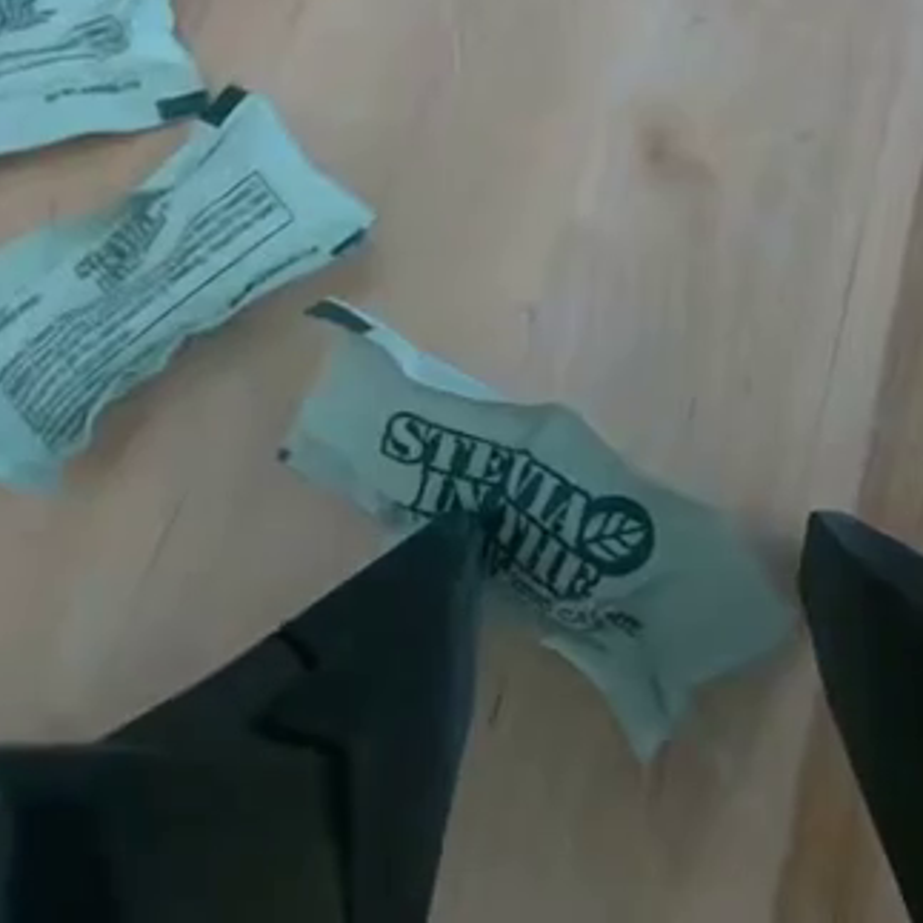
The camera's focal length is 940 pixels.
The off-center distance of the pale sachet near (1, 352) from the gripper centerline is 8.0 centimetres to the left.
From the viewpoint of this photo, the pale sachet near (1, 352) is 11.1 centimetres away.
